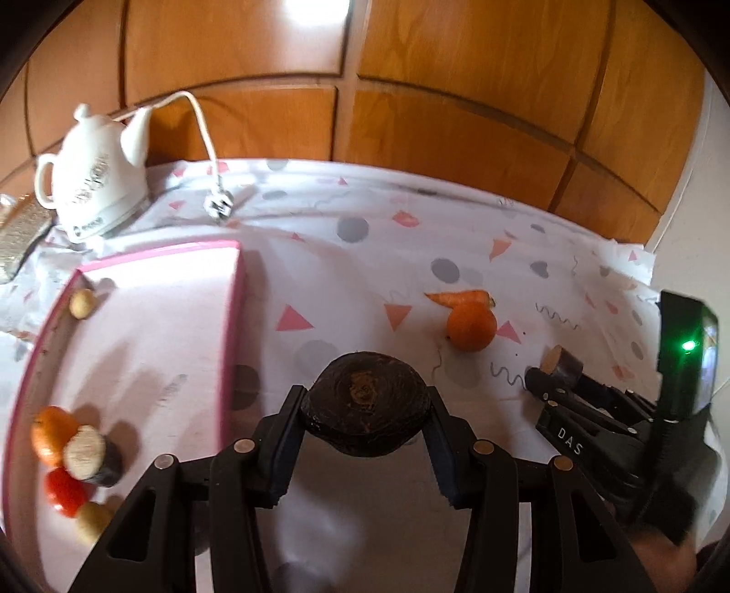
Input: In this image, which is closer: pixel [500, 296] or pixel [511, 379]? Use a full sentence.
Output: When pixel [500, 296] and pixel [511, 379] are compared by distance to the camera, the closer is pixel [511, 379].
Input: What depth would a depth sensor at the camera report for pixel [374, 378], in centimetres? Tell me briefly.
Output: The distance between the lens and pixel [374, 378] is 10.4 cm.
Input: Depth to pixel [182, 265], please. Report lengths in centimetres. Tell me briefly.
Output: The photo places pixel [182, 265] at a depth of 19.4 cm.
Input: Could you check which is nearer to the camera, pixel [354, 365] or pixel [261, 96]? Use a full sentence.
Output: Comparing how far pixel [354, 365] and pixel [261, 96] are from the camera, the nearer is pixel [354, 365].
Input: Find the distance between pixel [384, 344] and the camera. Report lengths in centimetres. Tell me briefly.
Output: Pixel [384, 344] sits 19.6 cm from the camera.
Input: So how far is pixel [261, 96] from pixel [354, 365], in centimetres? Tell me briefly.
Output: Straight-line distance, pixel [261, 96] to pixel [354, 365]: 38.9 cm.
